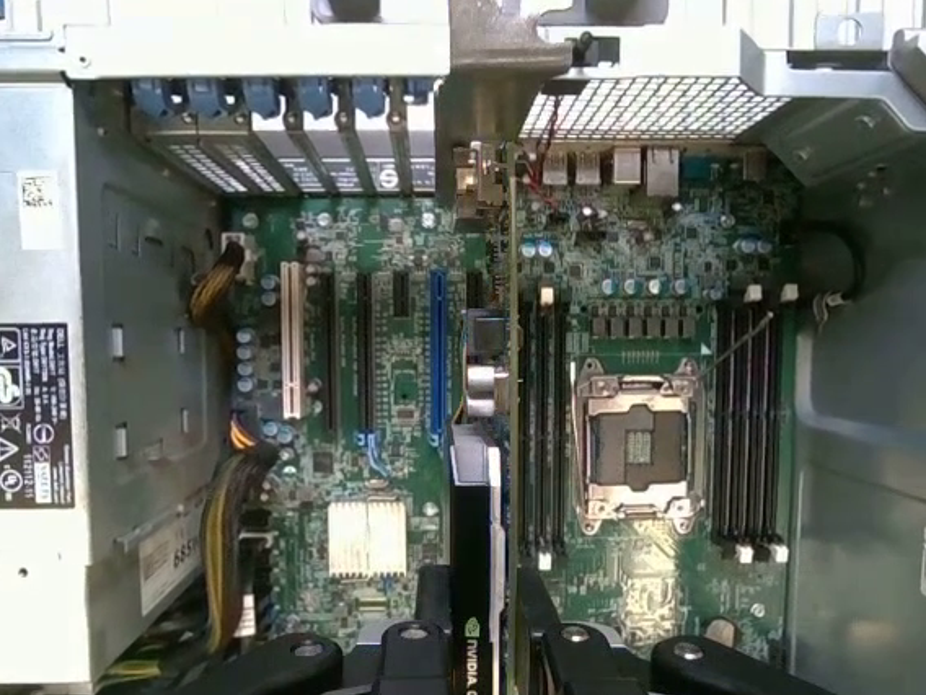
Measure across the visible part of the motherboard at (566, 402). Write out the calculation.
Physical size ≈ 32.0 cm
Edge pixels: (233, 394), (790, 408)
Apparent size = √((790 - 233)² + (408 - 394)²) = 557 px
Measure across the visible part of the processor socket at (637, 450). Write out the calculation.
Physical size ≈ 8.2 cm
Edge pixels: (635, 376), (639, 518)
Apparent size = √((639 - 635)² + (518 - 376)²) = 142 px
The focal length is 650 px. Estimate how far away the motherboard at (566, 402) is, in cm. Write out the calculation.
Distance from the camera = focal length · physical size / apparent size = 650 · 32.0 / 557 = 37.3 cm
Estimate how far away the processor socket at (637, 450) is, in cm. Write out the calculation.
Distance from the camera = focal length · physical size / apparent size = 650 · 8.2 / 142 = 37.5 cm
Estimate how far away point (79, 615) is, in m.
0.230
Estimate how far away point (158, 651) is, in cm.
31.5
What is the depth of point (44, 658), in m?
0.230
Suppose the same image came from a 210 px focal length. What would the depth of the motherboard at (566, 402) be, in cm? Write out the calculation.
Distance from the camera = focal length · physical size / apparent size = 210 · 32.0 / 557 = 12.1 cm
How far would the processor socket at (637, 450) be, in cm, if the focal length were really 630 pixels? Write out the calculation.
Distance from the camera = focal length · physical size / apparent size = 630 · 8.2 / 142 = 36.4 cm
